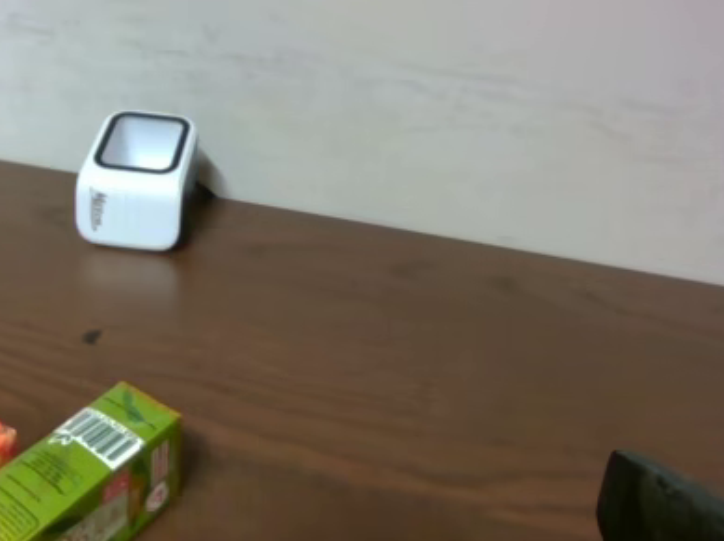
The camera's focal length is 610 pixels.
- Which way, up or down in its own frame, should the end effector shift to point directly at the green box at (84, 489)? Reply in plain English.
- To aim directly at the green box at (84, 489), the end effector must shift, in its own frame, down.
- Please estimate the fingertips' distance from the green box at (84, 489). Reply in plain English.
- The Euclidean distance from the gripper fingertips to the green box is 6.1 in.
